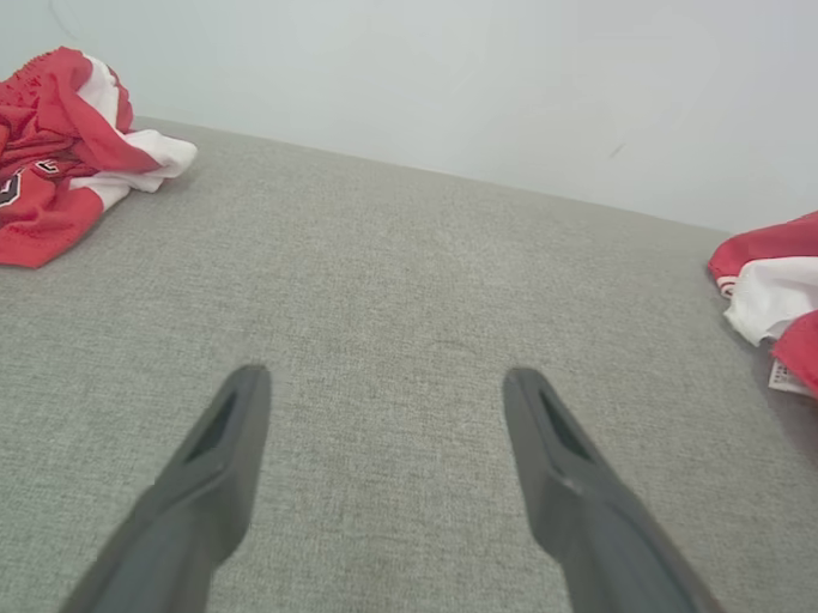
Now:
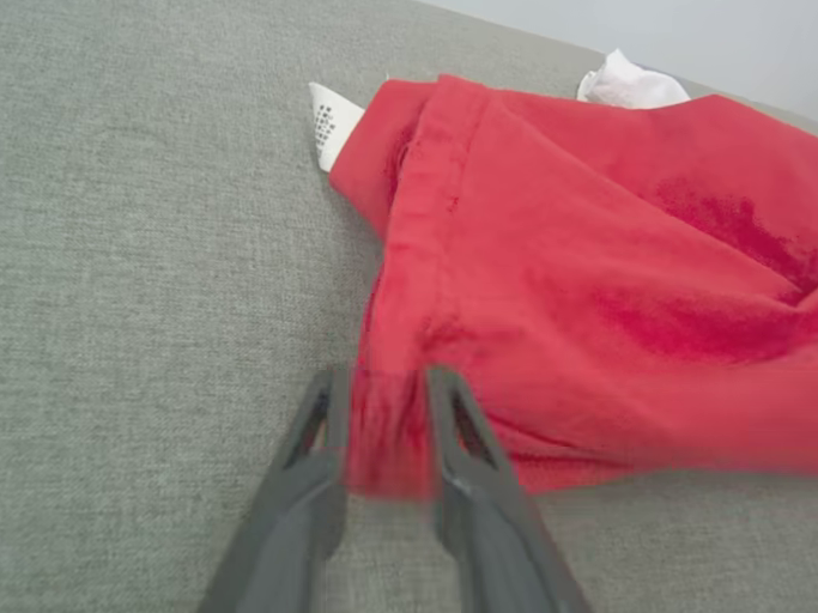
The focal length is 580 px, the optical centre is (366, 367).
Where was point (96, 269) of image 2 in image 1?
[445, 451]
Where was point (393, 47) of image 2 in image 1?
[622, 263]
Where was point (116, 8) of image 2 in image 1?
[419, 243]
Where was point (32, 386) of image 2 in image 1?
[416, 535]
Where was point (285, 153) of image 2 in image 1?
[559, 361]
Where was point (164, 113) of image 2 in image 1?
[470, 328]
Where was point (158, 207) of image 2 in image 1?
[479, 404]
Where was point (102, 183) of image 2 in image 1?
[439, 384]
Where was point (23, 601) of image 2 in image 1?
out of view
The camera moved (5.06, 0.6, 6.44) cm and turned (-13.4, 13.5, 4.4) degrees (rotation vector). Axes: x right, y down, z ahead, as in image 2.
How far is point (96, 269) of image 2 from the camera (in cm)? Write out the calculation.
In image 1: (445, 451)
Lens distortion: small
With the camera's turn undone = (445, 451) rotated by (13.4, -13.5, -4.4) degrees = (308, 313)
Disparity in x = 308 − 96 = 212 px
Pixels from centre = 308 − 366 = -58 px
Depth = (focal length × move right − pixels from centre × move ahead) / disparity = (580 × 5.06 − (-58) × 6.44) / 212 = (2934.8 − (-373.52)) / 212 = 3308.32 / 212 = 15.6 cm
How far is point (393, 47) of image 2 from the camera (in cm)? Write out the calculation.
In image 1: (622, 263)
Lens distortion: small
With the camera's turn undone = (622, 263) rotated by (13.4, -13.5, -4.4) degrees = (470, 112)
Disparity in x = 470 − 393 = 77 px
Pixels from centre = 470 − 366 = 104 px
Depth = (focal length × move right − pixels from centre × move ahead) / disparity = (580 × 5.06 − 104 × 6.44) / 77 = (2934.8 − 669.76) / 77 = 2265.04 / 77 = 29.4 cm
